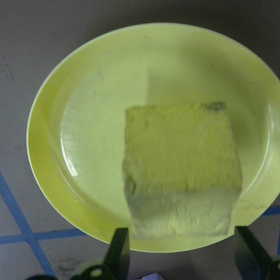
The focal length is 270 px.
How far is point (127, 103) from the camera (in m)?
0.186
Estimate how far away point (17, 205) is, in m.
0.233
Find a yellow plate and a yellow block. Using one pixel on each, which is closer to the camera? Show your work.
Yellow plate: pixel (84, 117), depth ≈ 19.0 cm
Yellow block: pixel (180, 169), depth ≈ 13.7 cm
Compare the depths: 13.7 < 19.0
Answer: yellow block
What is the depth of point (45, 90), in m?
0.168
